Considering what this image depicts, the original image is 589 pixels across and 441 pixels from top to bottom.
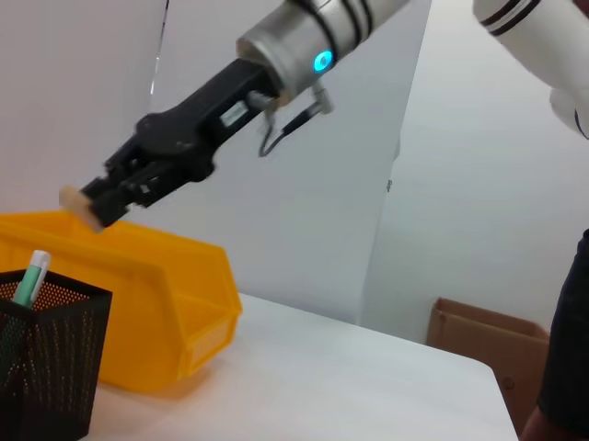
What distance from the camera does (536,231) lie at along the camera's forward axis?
8.594 feet

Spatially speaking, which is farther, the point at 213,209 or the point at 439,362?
the point at 213,209

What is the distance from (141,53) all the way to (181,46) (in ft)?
0.215

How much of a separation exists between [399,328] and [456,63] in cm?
127.8

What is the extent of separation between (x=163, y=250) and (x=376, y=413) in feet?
0.893

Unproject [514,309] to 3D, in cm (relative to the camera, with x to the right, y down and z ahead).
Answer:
(107.3, 41.0, 267.9)

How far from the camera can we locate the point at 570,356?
3.815 ft

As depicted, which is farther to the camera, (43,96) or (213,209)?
(213,209)

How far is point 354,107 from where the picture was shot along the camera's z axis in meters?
0.841

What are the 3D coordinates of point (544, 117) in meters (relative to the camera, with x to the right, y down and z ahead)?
(1.147, -0.476, 2.539)

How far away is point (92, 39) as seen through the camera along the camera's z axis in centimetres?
72.5

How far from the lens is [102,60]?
0.755 meters

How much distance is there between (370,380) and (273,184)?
0.359 meters

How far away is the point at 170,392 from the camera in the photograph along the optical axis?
0.503m

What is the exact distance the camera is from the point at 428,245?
269.5 cm

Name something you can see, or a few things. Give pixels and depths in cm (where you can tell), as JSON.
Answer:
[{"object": "trash can", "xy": [166, 303], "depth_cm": 45.5}, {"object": "eraser", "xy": [77, 202]}, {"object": "glue stick", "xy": [31, 278], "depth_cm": 38.7}]

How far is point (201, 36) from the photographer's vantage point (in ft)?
2.840

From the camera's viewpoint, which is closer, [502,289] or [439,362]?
[439,362]
